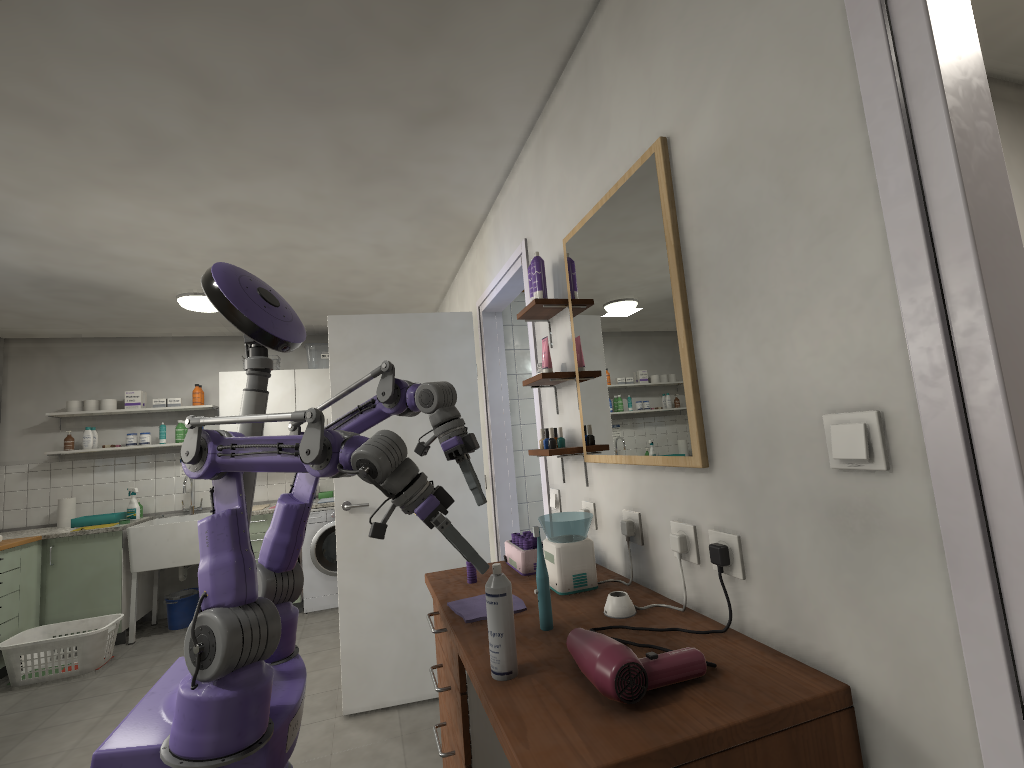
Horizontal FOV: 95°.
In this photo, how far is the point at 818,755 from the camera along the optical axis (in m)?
0.69

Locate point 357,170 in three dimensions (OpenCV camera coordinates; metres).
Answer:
(-0.669, -0.925, 2.042)

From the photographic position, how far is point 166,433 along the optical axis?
4.28m

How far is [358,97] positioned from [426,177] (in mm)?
538

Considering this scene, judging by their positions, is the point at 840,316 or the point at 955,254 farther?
the point at 840,316

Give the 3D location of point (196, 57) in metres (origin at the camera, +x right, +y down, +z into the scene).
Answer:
(-0.943, -0.975, 1.409)

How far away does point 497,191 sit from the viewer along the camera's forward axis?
90.98 inches

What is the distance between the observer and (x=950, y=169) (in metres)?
0.57

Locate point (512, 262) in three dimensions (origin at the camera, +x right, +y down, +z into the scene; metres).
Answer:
(0.002, -0.552, 2.142)

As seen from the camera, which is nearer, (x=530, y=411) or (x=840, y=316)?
(x=840, y=316)

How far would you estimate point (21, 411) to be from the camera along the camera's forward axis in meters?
3.99

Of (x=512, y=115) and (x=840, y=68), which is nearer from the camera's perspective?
(x=840, y=68)

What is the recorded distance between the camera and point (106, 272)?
2.87 m

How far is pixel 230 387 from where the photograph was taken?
4.20 m

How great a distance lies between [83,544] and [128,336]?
1818 millimetres

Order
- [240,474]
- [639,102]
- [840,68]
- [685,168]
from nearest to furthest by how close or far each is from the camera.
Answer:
1. [840,68]
2. [240,474]
3. [685,168]
4. [639,102]

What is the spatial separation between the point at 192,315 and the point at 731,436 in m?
4.25

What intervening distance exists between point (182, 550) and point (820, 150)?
4.58 meters

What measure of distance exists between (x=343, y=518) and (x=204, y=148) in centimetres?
174.9

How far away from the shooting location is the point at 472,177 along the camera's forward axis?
85.45 inches

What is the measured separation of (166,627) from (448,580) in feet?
12.56

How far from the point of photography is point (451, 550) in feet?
8.28

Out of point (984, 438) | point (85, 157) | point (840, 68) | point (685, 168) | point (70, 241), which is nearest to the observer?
point (984, 438)
